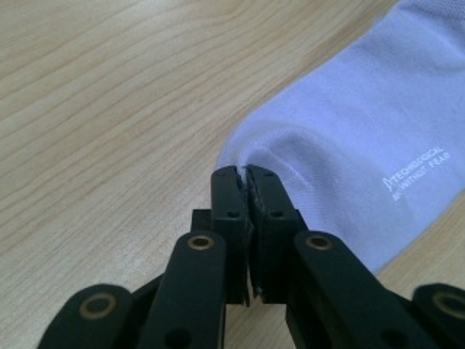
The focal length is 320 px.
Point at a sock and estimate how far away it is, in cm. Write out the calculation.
Pixel: (385, 130)
Edge pixels: (340, 52), (458, 192)
Size in pixels = √((458 − 340)² + (192 − 52)²) = 183 px
True size ≈ 8.6 cm
Distance = focal length × true size ÷ size in pixels = 320 × 8.6 ÷ 183 = 15.0 cm
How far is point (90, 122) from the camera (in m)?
0.14
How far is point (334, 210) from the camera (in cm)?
11.1
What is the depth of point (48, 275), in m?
0.12
